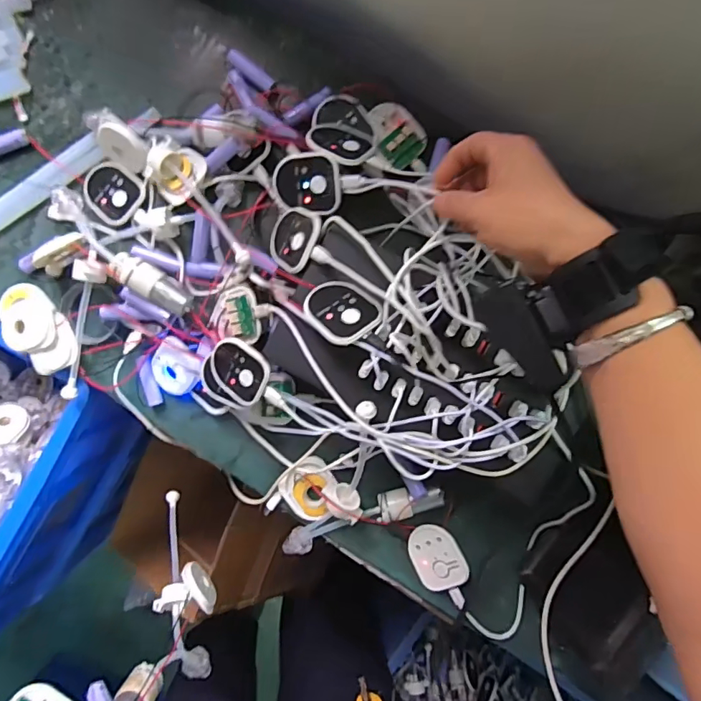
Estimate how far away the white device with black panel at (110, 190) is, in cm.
47.0
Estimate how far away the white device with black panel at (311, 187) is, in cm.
41.3
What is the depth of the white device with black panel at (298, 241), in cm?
40.7
